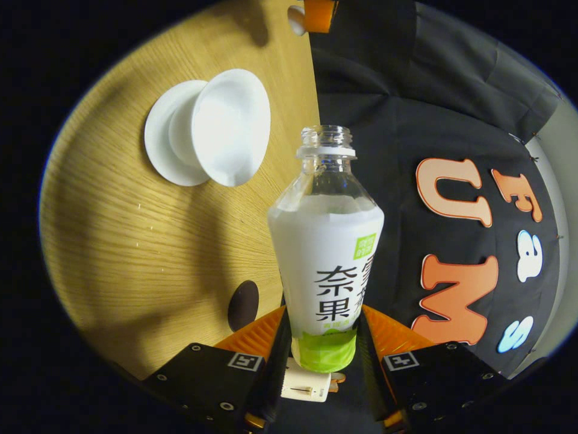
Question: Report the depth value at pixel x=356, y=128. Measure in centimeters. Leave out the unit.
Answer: 67.5

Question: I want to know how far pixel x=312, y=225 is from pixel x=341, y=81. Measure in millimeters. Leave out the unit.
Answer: 877

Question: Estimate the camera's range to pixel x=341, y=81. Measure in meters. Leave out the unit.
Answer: 0.613

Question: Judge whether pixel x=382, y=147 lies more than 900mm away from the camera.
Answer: no

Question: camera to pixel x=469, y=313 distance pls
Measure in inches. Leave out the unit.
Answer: 12.5

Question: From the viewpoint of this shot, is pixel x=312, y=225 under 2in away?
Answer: no

